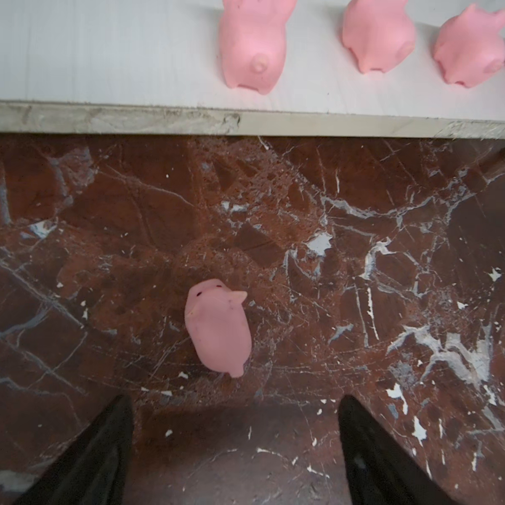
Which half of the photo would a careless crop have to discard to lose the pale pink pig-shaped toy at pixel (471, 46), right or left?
Right
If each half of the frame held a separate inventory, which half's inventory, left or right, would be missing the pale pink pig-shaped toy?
Left
